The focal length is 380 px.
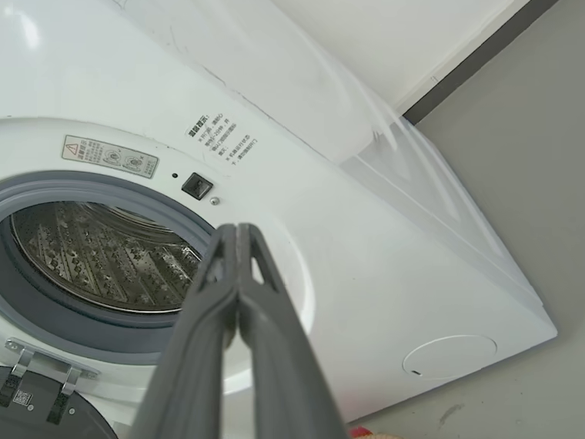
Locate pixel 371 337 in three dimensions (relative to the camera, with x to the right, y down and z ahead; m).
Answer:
(0.093, 0.142, 0.476)

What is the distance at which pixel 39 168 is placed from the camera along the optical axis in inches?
12.27

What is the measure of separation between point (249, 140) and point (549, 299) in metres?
0.487

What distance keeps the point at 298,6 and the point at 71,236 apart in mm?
663

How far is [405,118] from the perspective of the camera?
87.7cm

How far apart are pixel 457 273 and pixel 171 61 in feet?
1.104

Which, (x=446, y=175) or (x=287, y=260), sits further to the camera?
(x=446, y=175)

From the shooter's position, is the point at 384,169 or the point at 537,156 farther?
the point at 537,156

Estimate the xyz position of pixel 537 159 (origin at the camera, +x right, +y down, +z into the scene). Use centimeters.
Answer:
(39.6, -9.9, 67.3)

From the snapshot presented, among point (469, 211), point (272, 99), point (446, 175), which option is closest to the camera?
point (272, 99)

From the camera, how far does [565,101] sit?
68.5 cm

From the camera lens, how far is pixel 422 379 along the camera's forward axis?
0.553m

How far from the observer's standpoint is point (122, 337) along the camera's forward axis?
550 mm

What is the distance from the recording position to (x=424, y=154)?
0.710m

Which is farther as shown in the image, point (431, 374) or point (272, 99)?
point (431, 374)

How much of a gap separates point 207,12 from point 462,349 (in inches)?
19.10

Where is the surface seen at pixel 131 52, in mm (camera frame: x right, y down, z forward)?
(-108, -113, 239)

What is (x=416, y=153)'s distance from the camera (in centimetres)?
65.0

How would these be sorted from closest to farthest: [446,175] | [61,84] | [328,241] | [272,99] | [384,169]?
1. [61,84]
2. [272,99]
3. [328,241]
4. [384,169]
5. [446,175]

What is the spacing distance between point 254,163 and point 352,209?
0.321ft

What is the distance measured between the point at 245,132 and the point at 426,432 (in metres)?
0.525

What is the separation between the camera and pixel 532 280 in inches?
22.93

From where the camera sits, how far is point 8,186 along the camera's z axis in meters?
0.322
